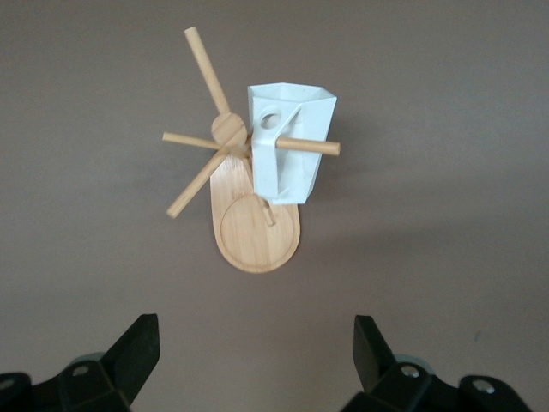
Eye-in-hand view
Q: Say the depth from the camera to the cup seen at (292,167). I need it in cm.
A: 29.1 cm
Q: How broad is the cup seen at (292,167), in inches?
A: 2.3 in
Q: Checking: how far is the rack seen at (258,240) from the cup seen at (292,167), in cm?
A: 26.5 cm
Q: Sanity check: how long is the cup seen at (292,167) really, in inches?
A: 4.2 in
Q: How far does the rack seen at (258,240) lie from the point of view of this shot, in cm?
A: 53.8 cm
